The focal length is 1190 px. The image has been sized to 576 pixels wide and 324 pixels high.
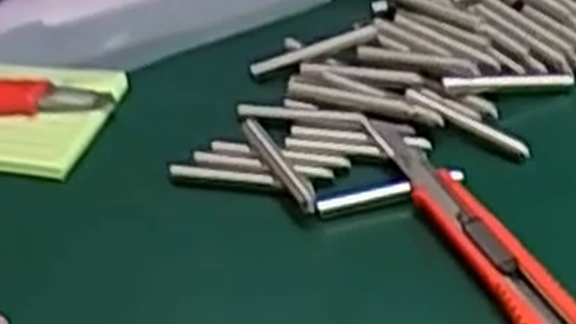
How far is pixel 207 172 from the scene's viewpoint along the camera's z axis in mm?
489

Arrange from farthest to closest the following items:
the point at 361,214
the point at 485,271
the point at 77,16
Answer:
the point at 77,16 > the point at 361,214 > the point at 485,271

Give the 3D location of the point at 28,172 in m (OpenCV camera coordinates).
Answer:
(-0.108, 0.005, 0.510)

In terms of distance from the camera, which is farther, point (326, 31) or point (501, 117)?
point (326, 31)

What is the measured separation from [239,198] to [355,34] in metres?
0.101

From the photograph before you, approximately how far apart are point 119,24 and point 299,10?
8.6cm

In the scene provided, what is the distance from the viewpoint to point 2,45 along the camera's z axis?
57.3 centimetres

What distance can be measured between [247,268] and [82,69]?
0.417 ft

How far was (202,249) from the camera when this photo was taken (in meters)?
0.501

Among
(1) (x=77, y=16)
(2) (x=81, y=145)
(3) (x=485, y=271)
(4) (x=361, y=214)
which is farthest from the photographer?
(1) (x=77, y=16)

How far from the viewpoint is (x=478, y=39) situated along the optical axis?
20.72 inches

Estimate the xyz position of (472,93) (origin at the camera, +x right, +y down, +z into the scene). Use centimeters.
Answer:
(7.8, -2.9, 50.4)

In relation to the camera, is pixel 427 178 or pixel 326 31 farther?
pixel 326 31

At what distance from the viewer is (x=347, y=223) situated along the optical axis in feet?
1.544

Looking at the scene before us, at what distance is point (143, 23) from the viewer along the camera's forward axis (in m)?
0.573

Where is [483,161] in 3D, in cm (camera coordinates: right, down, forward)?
(8.0, -0.1, 48.2)

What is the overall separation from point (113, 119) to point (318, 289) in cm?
12.0

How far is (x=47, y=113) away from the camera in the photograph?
53.4cm

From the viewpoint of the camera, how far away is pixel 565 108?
0.509 m

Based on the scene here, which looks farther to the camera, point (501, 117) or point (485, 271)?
point (501, 117)

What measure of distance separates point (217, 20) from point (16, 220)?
131mm

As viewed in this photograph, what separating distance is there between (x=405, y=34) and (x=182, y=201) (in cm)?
13.0

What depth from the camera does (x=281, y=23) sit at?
0.554 meters
